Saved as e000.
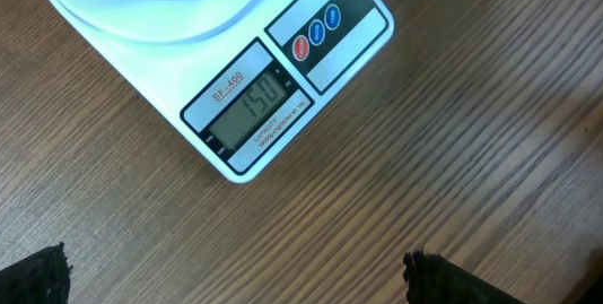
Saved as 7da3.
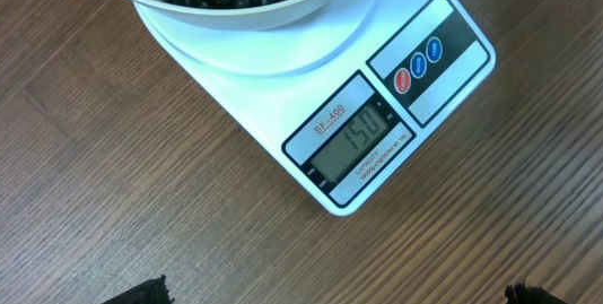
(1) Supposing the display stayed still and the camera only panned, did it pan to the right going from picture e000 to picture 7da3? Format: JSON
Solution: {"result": "no"}
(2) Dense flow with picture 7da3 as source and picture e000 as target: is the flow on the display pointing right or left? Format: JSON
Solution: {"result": "left"}
